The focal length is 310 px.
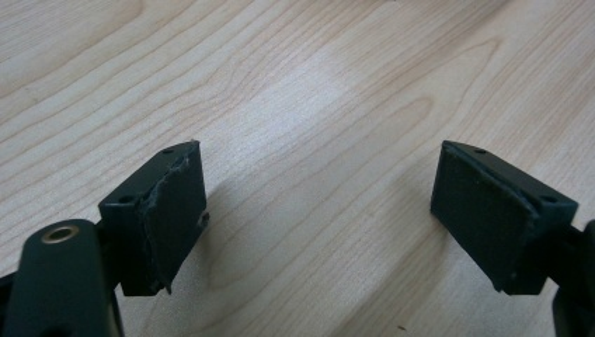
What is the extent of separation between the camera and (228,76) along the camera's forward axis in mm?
124

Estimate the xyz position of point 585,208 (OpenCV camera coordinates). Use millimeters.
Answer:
(96, 13, 101)

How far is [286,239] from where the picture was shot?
0.10m

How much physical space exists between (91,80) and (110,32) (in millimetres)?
27

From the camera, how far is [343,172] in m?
0.11

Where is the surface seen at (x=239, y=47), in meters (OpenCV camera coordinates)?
(-0.025, -0.052, 0.131)

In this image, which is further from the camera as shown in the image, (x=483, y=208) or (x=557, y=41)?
(x=557, y=41)

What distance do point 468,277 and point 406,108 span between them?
0.206ft

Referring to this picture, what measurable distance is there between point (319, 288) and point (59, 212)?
0.09m

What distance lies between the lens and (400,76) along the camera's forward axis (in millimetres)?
125

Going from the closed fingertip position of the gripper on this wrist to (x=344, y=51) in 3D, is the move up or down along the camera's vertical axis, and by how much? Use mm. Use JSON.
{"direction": "up", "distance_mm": 46}

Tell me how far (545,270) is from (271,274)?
67 mm

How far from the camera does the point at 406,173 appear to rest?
4.20 inches

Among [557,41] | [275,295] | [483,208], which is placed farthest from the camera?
[557,41]

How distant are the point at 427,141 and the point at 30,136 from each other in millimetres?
147

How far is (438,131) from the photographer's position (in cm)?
11.4

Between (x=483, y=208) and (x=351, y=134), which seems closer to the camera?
(x=483, y=208)

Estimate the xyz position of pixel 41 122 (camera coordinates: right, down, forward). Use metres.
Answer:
(-0.097, -0.017, 0.115)

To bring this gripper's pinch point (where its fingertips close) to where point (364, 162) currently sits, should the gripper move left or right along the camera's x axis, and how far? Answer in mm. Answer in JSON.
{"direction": "right", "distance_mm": 19}

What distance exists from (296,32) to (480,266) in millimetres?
113

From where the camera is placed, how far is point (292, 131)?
0.11 m

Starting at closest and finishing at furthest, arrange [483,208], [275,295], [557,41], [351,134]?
1. [483,208]
2. [275,295]
3. [351,134]
4. [557,41]

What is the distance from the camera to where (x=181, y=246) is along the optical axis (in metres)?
0.08

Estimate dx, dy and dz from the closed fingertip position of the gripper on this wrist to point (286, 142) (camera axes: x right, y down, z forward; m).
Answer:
(-0.009, -0.005, 0.004)

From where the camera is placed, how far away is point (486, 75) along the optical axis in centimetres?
12.5

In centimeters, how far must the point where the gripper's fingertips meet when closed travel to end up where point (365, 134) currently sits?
2.3

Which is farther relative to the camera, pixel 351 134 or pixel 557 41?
pixel 557 41
